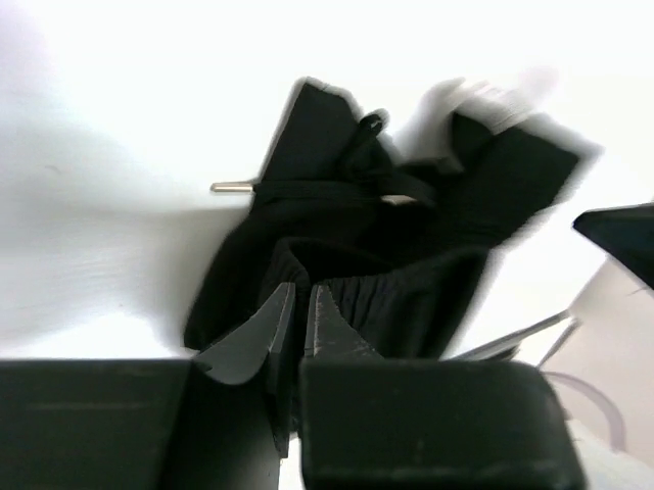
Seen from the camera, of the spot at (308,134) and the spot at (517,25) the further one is the spot at (517,25).
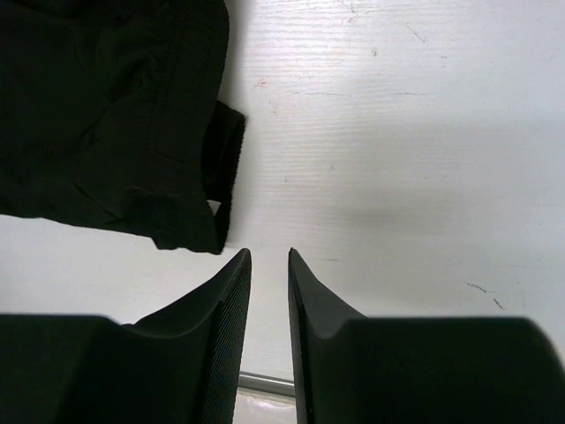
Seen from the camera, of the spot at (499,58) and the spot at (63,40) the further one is the spot at (63,40).
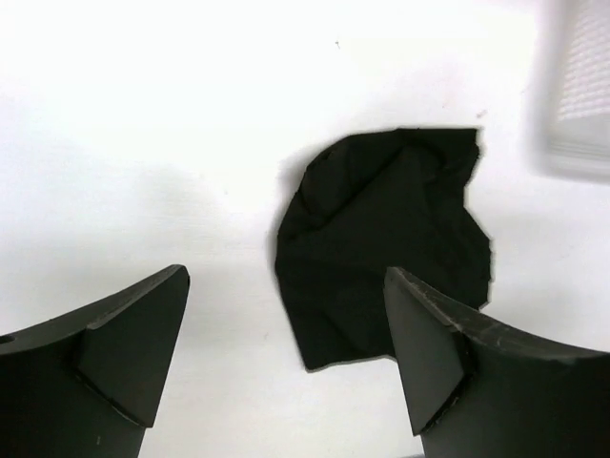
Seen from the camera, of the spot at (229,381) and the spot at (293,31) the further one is the spot at (229,381).
